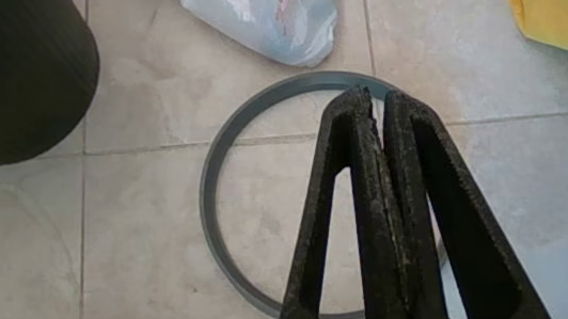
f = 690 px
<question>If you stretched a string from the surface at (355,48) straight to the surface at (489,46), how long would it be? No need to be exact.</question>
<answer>about 6 in</answer>
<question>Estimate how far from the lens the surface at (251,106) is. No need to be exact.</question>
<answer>about 28 in</answer>
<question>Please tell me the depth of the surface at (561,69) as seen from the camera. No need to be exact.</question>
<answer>about 28 in</answer>
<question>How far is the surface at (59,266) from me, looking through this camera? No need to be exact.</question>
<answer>about 27 in</answer>
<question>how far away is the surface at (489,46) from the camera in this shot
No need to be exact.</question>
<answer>about 29 in</answer>
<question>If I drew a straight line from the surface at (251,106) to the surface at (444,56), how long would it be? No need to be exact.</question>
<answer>about 8 in</answer>
